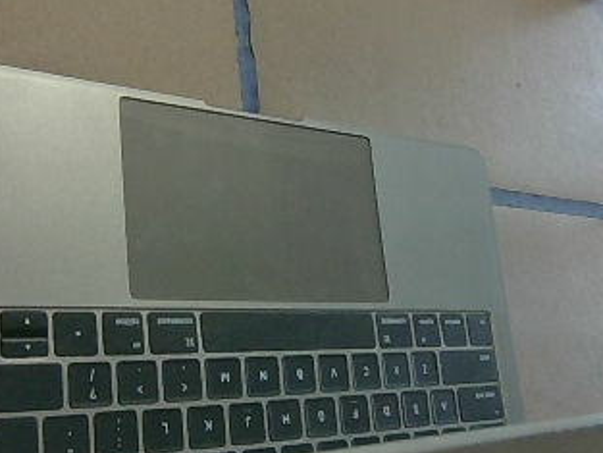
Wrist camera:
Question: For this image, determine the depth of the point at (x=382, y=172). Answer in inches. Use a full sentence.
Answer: Along the camera's viewing axis, the point at (x=382, y=172) is 18.1 in out.

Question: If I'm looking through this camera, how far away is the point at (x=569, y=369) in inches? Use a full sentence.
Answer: Measured from the camera, the point at (x=569, y=369) is 20.3 in away.

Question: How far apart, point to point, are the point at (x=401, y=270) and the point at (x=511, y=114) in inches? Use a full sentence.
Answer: The Euclidean distance from the point at (x=401, y=270) to the point at (x=511, y=114) measures 6.1 in.

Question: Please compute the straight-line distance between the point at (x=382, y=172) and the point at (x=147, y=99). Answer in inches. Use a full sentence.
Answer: The Euclidean distance from the point at (x=382, y=172) to the point at (x=147, y=99) measures 5.2 in.

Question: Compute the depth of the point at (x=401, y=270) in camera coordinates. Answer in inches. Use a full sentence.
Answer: From where the picture was taken, the point at (x=401, y=270) is about 17.7 in away.

